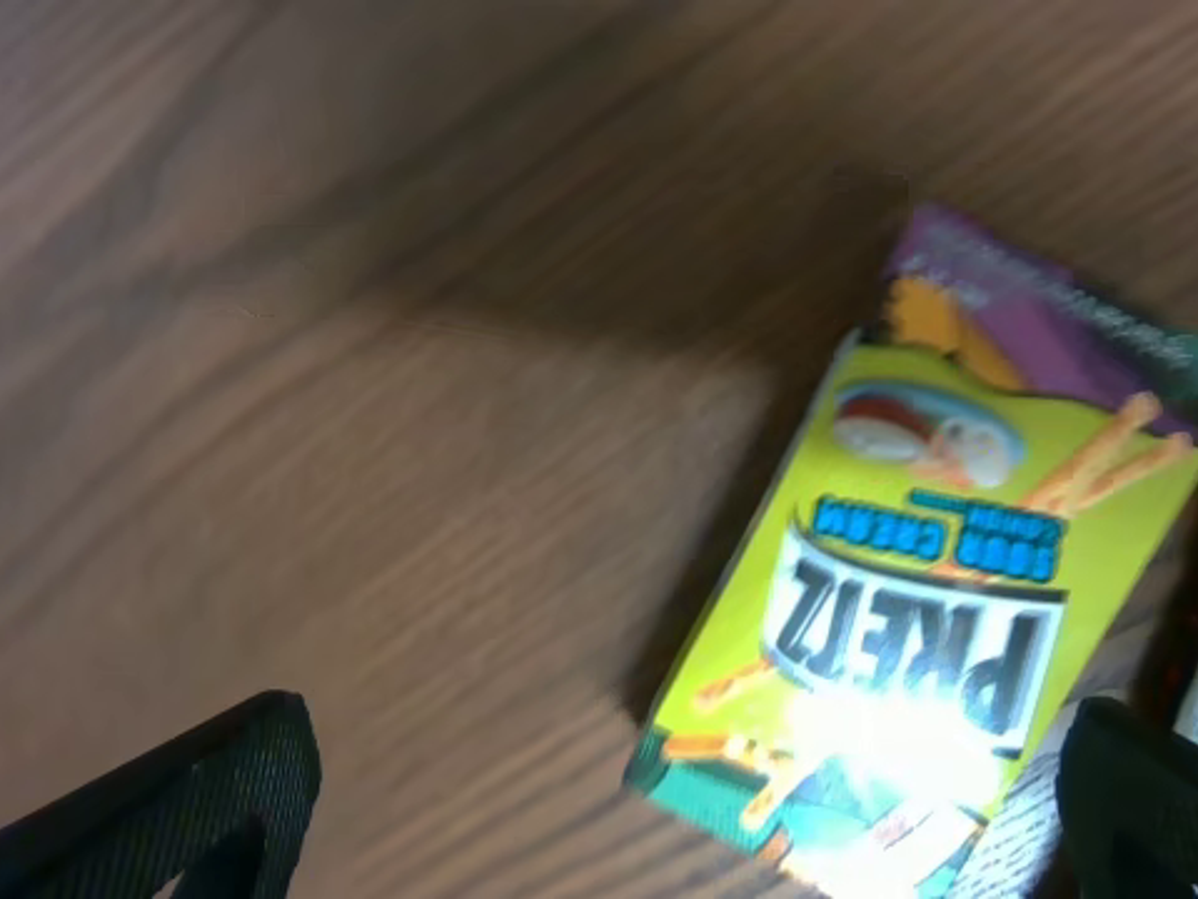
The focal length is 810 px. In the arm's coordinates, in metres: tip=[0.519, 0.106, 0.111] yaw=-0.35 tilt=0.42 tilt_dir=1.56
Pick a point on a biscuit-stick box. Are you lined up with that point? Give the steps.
Biscuit-stick box: pixel (999, 460)
Spot straight below the gripper: (732, 577)
Offset right in the picture: about 0.057 m
Offset up in the picture: about 0.028 m
Picture right, in the arm's axes = (cos(yaw), sin(yaw)) = (cos(-0.35), sin(-0.35)) = (0.939, -0.343)
Picture up, in the arm's axes = (-sin(yaw), cos(yaw)) = (0.343, 0.939)
Move = offset right * picture right + offset up * picture up = 0.057 * (0.939, -0.343) + 0.028 * (0.343, 0.939) = (0.063, 0.007) m
Goal = tip + move = (0.519, 0.106) + (0.063, 0.007) = (0.582, 0.113) m
Length of the move = sqrt(0.063^2 + 0.007^2) = 0.063 m
Lined up (within 0.02 m)? 0.063 >= 0.02, so no
